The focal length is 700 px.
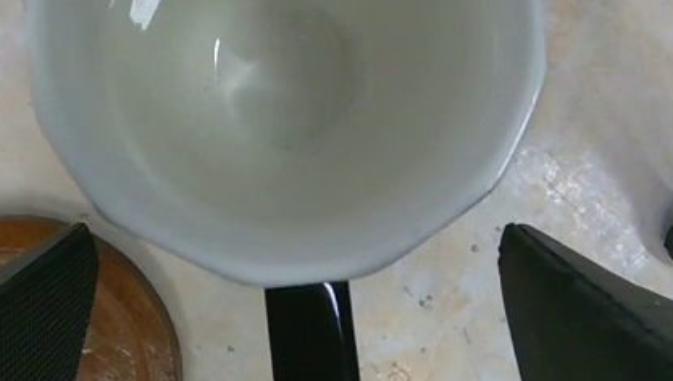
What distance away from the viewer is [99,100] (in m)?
0.110

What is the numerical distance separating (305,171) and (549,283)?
0.153ft

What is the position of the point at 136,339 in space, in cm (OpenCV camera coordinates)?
(-6.4, 4.7, 22.0)

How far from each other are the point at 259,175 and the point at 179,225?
18mm

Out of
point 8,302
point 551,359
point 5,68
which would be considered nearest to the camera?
point 8,302

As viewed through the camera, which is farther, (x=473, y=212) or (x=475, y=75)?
(x=473, y=212)

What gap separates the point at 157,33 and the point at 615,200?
175mm

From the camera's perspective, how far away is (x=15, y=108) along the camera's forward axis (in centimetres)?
22.1

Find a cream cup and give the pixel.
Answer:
(288, 23)

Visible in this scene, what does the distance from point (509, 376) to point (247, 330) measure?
0.292 feet

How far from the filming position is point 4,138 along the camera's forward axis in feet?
0.726

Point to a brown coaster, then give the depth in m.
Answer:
(126, 378), 0.221 m

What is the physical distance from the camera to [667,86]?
23.7cm

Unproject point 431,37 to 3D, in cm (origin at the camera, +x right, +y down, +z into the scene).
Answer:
(1.6, -2.7, 12.1)

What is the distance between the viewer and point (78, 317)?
0.134m

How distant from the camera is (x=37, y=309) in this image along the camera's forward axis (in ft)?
0.370

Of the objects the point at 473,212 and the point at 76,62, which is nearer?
the point at 76,62

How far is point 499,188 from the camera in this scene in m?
0.235

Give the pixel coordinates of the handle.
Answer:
(313,362)

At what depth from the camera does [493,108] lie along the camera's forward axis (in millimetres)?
113
